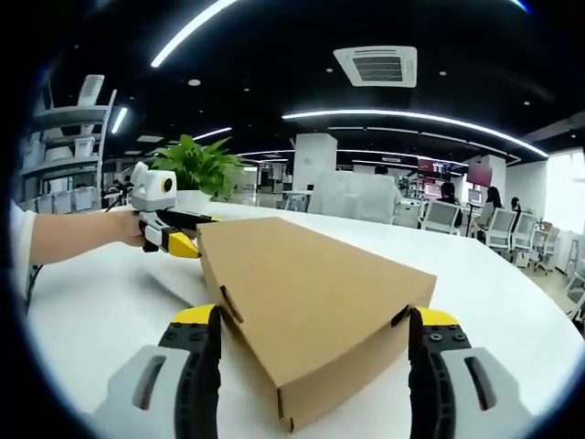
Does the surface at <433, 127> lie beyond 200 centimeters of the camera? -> Yes
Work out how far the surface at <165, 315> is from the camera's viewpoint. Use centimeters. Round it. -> Estimated at 18 centimeters.
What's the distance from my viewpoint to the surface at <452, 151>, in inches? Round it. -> That's 169 inches.
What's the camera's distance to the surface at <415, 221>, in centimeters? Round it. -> It's roughly 257 centimeters from the lens.
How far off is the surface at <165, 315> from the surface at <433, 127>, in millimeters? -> Somewhere around 5126 millimeters.
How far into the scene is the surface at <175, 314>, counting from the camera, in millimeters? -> The depth is 188 millimeters.
